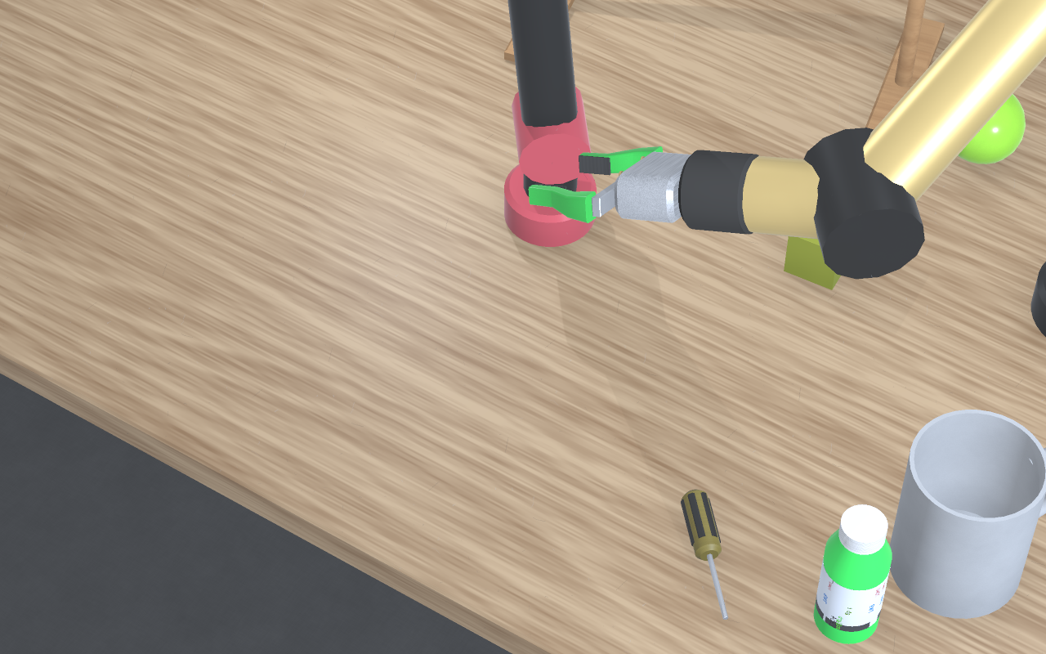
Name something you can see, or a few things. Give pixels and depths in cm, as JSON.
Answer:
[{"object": "bottle", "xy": [853, 576], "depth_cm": 152.2}]

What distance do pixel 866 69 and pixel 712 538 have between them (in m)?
0.500

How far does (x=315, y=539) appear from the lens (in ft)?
5.430

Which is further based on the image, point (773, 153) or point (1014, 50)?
point (773, 153)

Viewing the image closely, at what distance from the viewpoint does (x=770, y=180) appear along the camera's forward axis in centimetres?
148.5

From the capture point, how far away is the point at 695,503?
1628 mm

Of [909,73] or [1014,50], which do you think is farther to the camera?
[909,73]

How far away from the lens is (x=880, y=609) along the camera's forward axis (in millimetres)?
1569

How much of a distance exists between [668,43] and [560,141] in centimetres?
26.5

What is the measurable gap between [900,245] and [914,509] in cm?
18.7

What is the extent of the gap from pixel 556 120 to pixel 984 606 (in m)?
0.460

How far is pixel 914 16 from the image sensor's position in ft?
6.051

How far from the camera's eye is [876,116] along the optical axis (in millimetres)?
1881

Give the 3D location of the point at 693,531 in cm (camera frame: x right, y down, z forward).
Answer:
(11.6, 14.0, 161.9)

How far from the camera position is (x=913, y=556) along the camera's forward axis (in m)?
1.570

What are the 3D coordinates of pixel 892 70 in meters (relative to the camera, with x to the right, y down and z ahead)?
(0.298, -0.207, 1.914)

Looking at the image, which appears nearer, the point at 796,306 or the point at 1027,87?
the point at 796,306

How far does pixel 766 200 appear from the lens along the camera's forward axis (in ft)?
4.870
